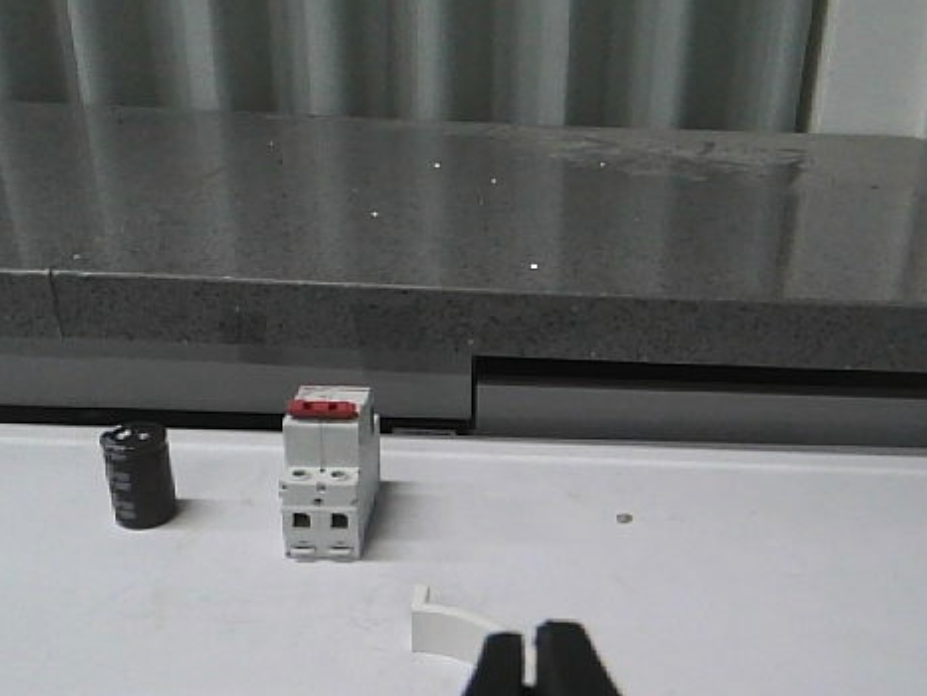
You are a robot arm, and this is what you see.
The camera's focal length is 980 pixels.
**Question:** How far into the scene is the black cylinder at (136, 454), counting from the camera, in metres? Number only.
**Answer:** 0.471

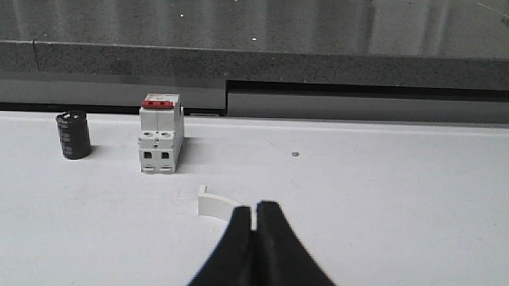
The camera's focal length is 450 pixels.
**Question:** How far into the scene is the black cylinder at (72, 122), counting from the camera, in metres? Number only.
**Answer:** 0.471

